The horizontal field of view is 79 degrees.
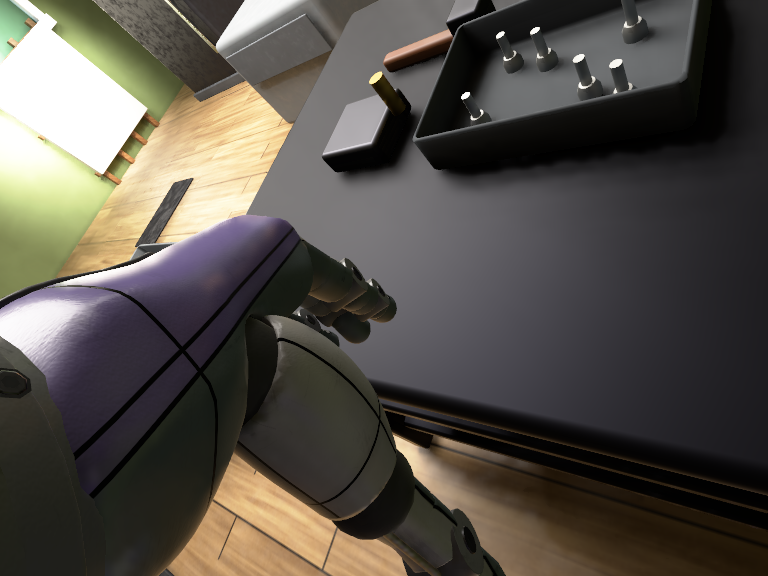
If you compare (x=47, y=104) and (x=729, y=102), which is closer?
(x=729, y=102)

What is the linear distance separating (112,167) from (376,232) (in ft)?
17.113

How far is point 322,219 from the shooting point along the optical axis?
2.412 feet

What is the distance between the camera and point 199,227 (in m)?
3.042

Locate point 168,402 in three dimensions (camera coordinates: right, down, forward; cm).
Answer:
(-2.9, 1.5, 6.2)

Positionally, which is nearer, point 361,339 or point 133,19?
point 361,339

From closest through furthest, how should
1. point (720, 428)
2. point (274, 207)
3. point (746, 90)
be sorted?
point (720, 428), point (746, 90), point (274, 207)

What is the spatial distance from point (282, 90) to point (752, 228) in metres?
2.721

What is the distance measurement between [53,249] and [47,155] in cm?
89.7

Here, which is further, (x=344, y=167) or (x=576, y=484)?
(x=576, y=484)

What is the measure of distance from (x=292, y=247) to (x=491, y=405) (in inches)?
13.33

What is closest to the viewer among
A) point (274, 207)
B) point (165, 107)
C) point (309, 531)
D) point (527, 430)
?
point (527, 430)

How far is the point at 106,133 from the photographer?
4690 mm

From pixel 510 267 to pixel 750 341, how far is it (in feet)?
0.681

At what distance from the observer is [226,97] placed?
4142 mm

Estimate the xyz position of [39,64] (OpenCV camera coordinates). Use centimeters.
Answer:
(-317.5, -206.0, 425.7)

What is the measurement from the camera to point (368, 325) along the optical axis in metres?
0.223

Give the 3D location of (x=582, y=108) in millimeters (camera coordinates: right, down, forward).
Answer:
(196, -177, 456)

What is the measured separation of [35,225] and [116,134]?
3.917ft

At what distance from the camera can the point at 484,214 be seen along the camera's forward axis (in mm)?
538

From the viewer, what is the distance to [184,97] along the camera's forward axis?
199.44 inches

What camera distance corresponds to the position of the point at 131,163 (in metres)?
4.941

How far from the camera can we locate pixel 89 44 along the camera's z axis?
15.281ft
